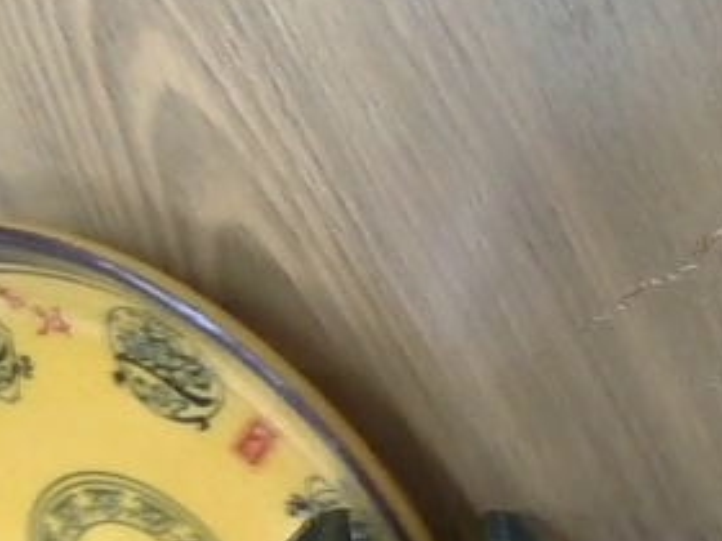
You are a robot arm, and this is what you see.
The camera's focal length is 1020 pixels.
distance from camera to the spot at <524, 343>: 137 millimetres
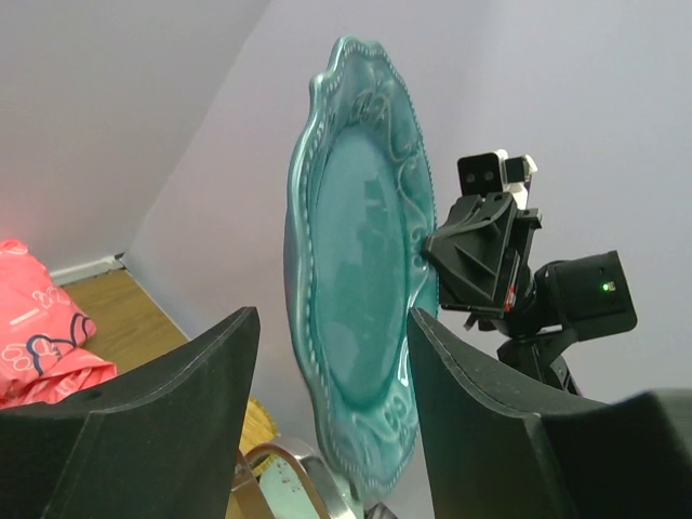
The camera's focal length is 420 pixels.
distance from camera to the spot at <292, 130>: 709 millimetres
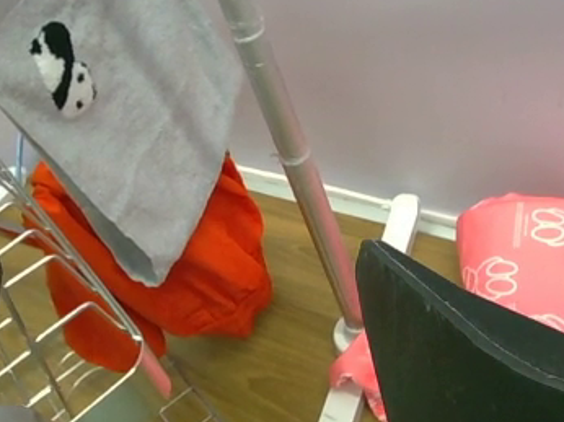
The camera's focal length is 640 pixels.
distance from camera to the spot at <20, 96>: 366 millimetres
